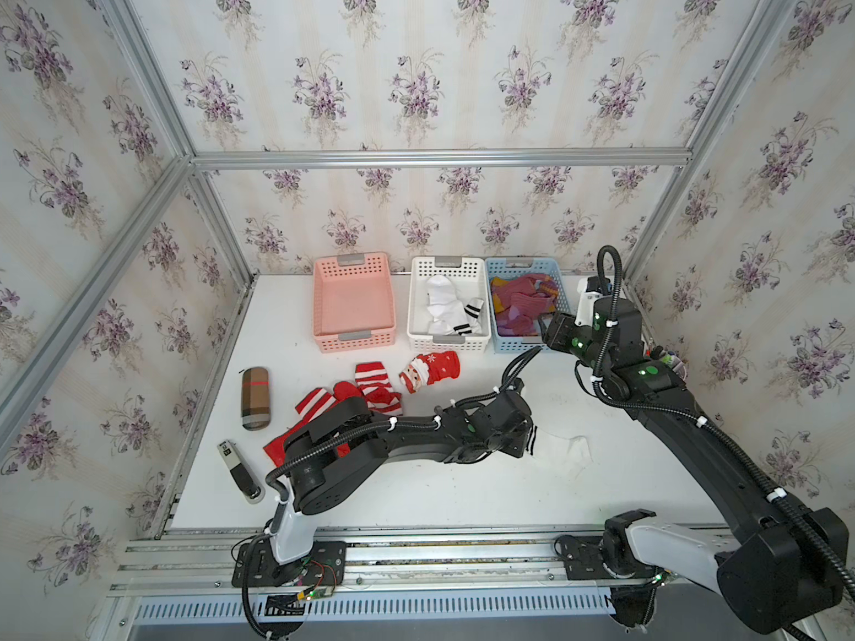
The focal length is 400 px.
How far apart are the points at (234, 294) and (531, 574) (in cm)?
104.3
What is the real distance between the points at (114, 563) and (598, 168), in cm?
132.4
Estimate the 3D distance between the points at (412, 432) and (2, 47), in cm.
77.2
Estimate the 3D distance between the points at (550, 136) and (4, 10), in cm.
96.4
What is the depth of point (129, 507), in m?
0.773
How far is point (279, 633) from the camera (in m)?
0.677
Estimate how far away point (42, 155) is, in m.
0.607
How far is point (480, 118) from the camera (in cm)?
93.2
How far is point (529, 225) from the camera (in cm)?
114.7
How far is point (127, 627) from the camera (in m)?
0.683
